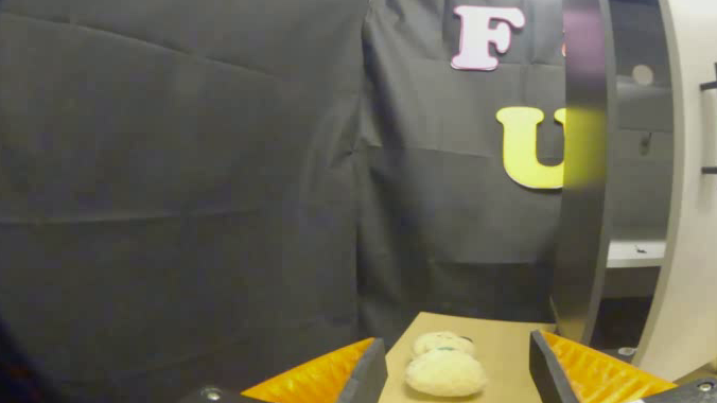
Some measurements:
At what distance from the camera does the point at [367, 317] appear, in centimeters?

around 130.5 centimeters

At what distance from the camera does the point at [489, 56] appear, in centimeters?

around 114.3 centimeters

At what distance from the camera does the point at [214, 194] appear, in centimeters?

around 93.3 centimeters

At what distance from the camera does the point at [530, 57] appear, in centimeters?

around 108.6 centimeters

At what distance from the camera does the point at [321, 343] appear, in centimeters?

around 122.7 centimeters

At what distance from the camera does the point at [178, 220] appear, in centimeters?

around 86.3 centimeters

